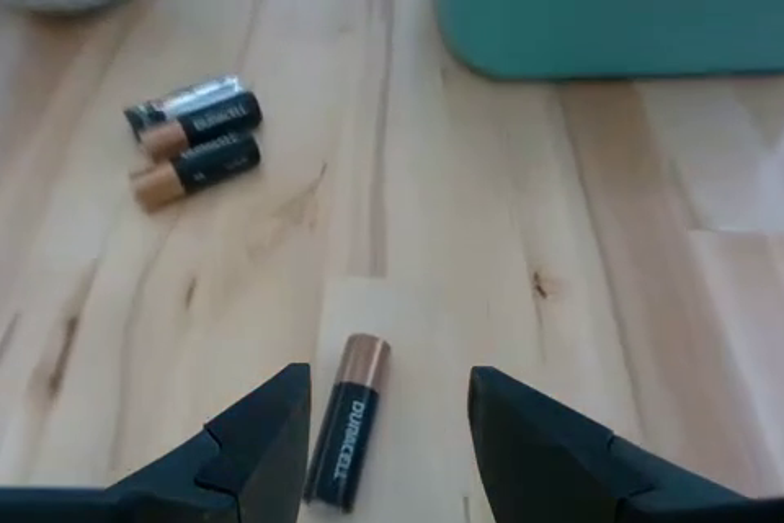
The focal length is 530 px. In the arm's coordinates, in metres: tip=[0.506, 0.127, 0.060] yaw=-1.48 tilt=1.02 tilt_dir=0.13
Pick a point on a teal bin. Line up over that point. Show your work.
Teal bin: at (515, 38)
Spot straight below the gripper: (394, 470)
Gap right in the picture ≈ 0.059 m
Gap up in the picture ≈ 0.162 m
Picture right, in the arm's axes = (cos(yaw), sin(yaw)) = (cos(-1.48), sin(-1.48)) = (0.091, -0.996)
Picture up, in the arm's axes = (-sin(yaw), cos(yaw)) = (0.996, 0.091)
Move = gap right × picture right + gap up × picture up = 0.059 × (0.091, -0.996) + 0.162 × (0.996, 0.091) = (0.167, -0.044) m
Goal = tip + move = (0.506, 0.127) + (0.167, -0.044) = (0.673, 0.083) m
Length of the move = √(0.167² + (-0.044)²) = 0.173 m
Lined up before moving (within 0.02 m)? 0.173 ≥ 0.02, so no
